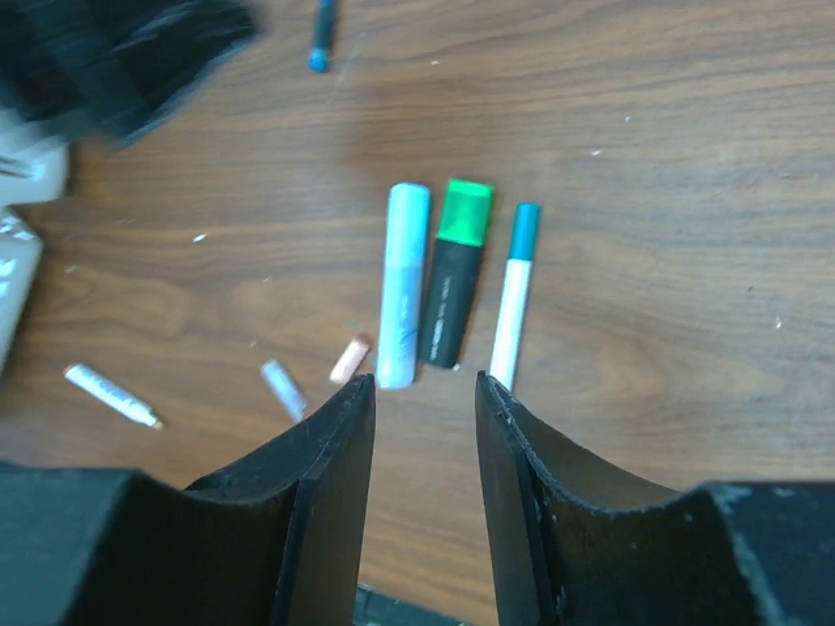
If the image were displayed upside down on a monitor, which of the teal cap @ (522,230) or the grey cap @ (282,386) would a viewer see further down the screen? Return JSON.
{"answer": "the teal cap"}
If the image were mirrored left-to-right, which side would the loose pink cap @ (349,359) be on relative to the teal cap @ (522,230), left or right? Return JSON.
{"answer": "right"}
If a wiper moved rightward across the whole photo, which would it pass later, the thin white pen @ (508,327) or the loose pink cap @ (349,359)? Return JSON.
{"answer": "the thin white pen"}
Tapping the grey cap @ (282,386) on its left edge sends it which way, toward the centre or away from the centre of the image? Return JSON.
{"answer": "toward the centre"}
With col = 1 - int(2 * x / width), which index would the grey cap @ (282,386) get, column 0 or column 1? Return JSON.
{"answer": "column 1"}
